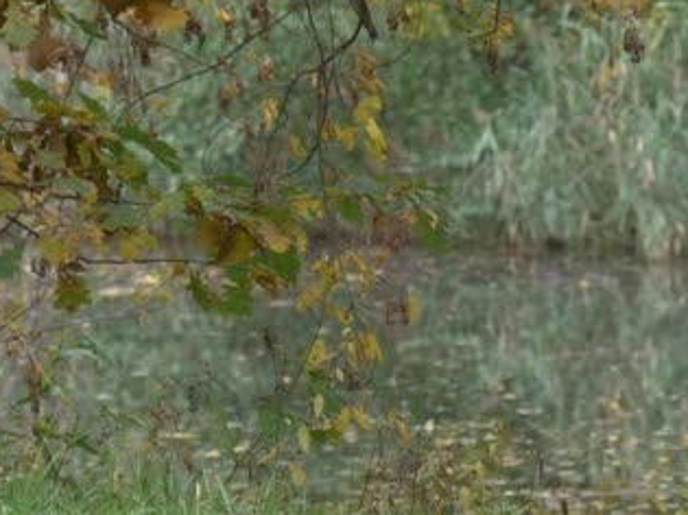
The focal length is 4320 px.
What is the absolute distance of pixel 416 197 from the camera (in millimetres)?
11711

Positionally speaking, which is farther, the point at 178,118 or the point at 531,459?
the point at 178,118

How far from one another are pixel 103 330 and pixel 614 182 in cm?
989

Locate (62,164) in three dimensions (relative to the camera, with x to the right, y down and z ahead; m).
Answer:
(-0.65, -0.21, 9.95)

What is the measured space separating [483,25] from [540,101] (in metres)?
26.2

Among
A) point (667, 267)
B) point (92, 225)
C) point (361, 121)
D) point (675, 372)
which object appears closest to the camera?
point (92, 225)

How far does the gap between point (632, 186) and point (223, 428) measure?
834 inches

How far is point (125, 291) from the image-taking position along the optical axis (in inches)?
1328

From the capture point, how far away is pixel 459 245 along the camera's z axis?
4018 cm

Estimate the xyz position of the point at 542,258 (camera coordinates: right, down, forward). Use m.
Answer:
(1.79, 0.01, 38.84)

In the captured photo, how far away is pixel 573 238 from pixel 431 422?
57.2ft

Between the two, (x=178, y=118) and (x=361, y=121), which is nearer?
(x=361, y=121)

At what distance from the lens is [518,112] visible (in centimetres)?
4005

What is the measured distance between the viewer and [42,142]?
10.1 meters

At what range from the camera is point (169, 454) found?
15.9 metres

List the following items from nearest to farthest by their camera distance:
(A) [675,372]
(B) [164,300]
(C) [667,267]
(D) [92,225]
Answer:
(D) [92,225], (B) [164,300], (A) [675,372], (C) [667,267]

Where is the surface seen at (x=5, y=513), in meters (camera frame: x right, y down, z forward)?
(-0.79, 0.60, 10.05)

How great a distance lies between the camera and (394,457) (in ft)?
57.6

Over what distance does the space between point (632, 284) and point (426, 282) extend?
5.87ft

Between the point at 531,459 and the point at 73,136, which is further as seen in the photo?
the point at 531,459

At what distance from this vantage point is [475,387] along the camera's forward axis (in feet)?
81.1

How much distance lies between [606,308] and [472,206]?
7254mm

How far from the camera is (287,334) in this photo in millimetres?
28909
